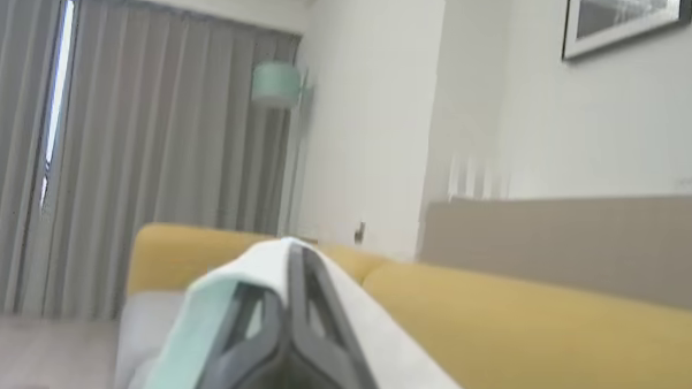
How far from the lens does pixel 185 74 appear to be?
3573mm

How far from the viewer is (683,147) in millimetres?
1442

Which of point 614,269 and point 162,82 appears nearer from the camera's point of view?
point 614,269

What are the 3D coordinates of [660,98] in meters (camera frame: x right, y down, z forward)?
(0.793, -0.243, 1.525)

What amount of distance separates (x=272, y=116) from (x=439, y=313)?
8.969 feet

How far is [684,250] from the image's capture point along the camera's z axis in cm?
109.4

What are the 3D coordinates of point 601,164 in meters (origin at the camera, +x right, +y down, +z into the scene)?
(0.711, -0.084, 1.667)

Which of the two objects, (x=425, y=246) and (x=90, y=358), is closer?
(x=425, y=246)

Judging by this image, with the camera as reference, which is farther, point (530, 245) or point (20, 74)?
point (20, 74)

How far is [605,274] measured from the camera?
1.253m

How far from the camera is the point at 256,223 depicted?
3671 millimetres

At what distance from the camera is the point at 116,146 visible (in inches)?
133.53

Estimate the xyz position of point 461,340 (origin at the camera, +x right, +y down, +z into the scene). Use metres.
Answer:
(0.230, 0.295, 1.157)

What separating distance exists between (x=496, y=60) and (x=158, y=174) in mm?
2226

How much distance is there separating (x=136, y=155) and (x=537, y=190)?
8.140 feet

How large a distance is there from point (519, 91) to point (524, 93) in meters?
0.029

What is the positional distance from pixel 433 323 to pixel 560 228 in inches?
15.63

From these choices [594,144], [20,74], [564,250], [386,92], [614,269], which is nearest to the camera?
[614,269]

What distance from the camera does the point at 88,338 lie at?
2.774 m

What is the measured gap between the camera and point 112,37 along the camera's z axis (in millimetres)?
3412

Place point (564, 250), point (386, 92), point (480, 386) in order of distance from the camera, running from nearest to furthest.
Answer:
1. point (480, 386)
2. point (564, 250)
3. point (386, 92)

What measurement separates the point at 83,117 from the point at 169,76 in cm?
60.0

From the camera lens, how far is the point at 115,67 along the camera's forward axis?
3413 millimetres
